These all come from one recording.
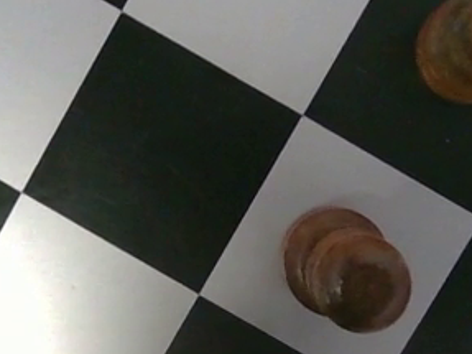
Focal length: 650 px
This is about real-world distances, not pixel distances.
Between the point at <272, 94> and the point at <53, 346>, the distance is 5.2 cm.
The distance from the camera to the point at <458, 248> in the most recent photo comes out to 9.9 cm.
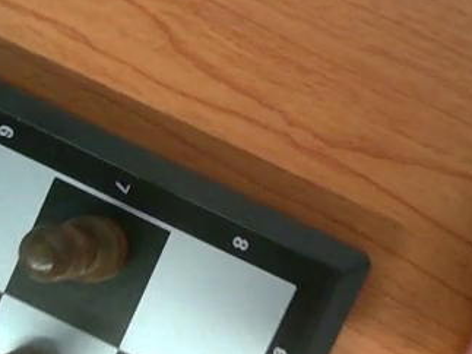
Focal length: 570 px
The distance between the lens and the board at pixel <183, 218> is 14.0 cm.
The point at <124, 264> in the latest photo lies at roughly 14.2 cm from the camera.
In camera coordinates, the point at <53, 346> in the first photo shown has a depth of 9.8 cm.
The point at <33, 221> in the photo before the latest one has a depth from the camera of 9.8 cm.
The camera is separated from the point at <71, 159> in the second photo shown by 14.5 cm.
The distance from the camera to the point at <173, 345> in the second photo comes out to 13.9 cm.
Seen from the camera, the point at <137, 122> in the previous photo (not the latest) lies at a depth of 9.9 cm.
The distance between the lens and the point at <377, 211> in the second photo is 14.8 cm.
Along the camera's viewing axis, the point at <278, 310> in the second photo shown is 13.5 cm out.
